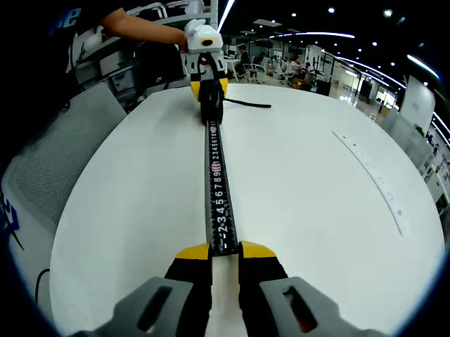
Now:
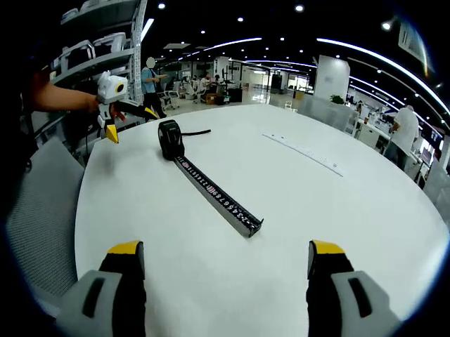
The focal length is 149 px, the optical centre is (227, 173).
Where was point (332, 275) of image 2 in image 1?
on the gripper
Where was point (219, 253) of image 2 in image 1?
hidden
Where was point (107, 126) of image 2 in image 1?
moved
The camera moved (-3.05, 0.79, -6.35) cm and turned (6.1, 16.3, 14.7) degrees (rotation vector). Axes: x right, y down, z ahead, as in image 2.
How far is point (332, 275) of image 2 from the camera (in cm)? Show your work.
Same point in image 1: it moves with the camera, so can't triangulate
Depth ≈ 5.3 cm
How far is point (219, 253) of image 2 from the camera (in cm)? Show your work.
Same point in image 1: hidden, so can't triangulate
Depth ≈ 16.0 cm
